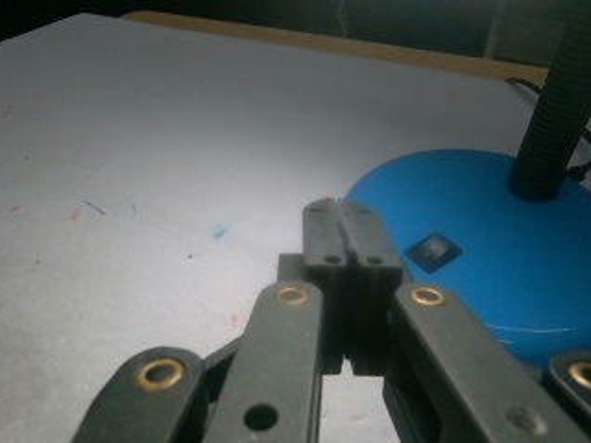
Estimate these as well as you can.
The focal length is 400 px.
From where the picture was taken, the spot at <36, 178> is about 28.0 cm away.
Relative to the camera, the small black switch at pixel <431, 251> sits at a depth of 17.4 cm.
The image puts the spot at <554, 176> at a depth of 19.0 cm.
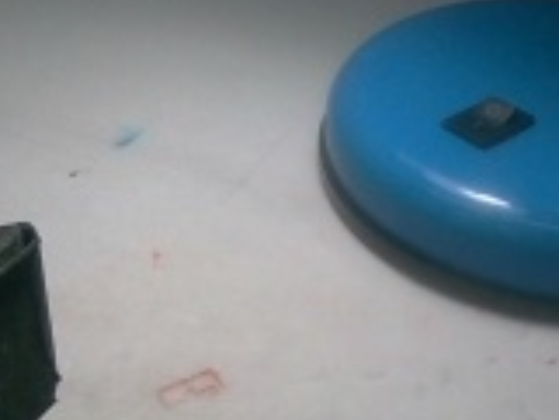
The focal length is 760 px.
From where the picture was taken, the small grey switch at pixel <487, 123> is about 19.5 cm away.
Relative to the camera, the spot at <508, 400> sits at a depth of 15.9 cm.
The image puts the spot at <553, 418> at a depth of 15.4 cm.
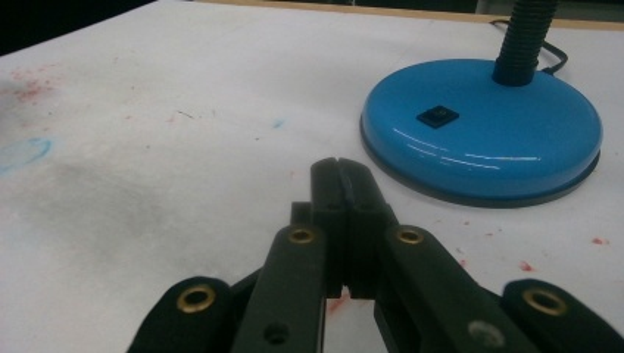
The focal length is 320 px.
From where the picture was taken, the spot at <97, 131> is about 26.7 cm away.
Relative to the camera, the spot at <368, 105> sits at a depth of 21.7 cm.
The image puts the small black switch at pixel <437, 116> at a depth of 19.2 cm.
